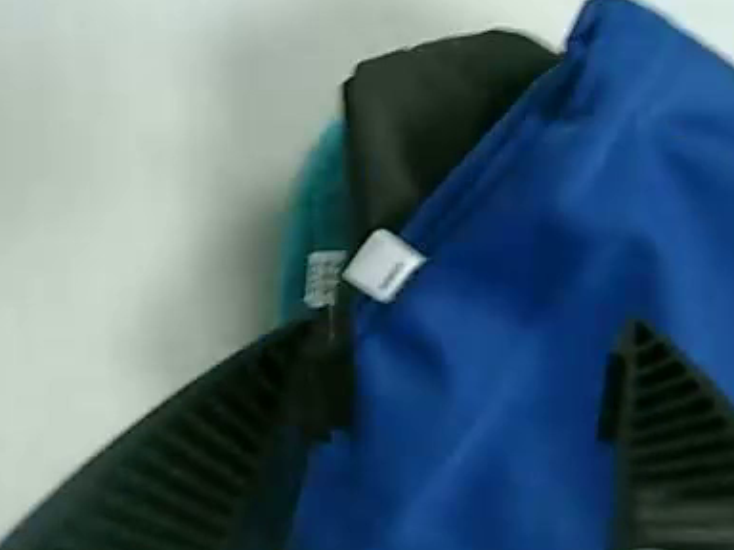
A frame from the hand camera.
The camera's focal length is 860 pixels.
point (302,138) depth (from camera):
27.4cm
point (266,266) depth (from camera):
27.5cm
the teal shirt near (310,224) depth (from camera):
25.5cm
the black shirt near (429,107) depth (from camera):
19.8cm
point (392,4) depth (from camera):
27.5cm
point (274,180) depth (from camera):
27.4cm
